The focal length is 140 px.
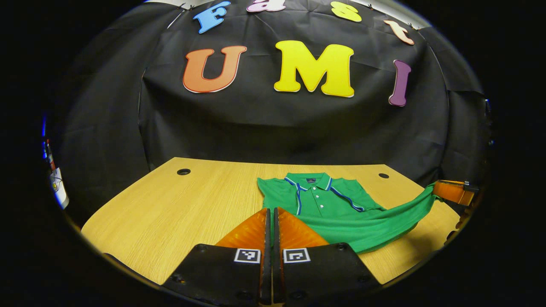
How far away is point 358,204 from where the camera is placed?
0.287 m

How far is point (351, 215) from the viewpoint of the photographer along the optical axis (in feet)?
0.849

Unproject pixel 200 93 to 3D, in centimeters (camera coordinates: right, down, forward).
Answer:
(-31.9, -31.4, 49.0)

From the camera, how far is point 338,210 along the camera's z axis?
0.283 meters

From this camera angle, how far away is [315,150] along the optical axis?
58.3 cm

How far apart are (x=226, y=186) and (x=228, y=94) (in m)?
0.414

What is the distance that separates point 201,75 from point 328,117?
0.615 metres

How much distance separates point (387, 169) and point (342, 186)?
15.41 inches

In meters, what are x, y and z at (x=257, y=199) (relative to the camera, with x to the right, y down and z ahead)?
(-0.040, 0.131, 0.339)

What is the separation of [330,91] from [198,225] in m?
0.673

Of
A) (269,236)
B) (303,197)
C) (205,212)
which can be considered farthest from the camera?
(303,197)

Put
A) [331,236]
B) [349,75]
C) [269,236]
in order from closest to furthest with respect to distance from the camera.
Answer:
1. [269,236]
2. [331,236]
3. [349,75]

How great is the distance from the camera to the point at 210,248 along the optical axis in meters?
0.062

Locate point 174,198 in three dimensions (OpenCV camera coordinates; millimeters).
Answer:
(-274, 134, 293)

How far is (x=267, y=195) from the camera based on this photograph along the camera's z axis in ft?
1.116

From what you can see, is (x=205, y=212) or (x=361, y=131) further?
(x=361, y=131)

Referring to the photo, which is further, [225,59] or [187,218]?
[225,59]

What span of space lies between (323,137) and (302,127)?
4.14 inches

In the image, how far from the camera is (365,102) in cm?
47.8

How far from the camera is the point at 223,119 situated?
53.7 cm

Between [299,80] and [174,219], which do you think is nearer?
[174,219]

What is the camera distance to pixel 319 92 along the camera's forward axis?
1.608 ft

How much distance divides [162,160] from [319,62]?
3.183 ft
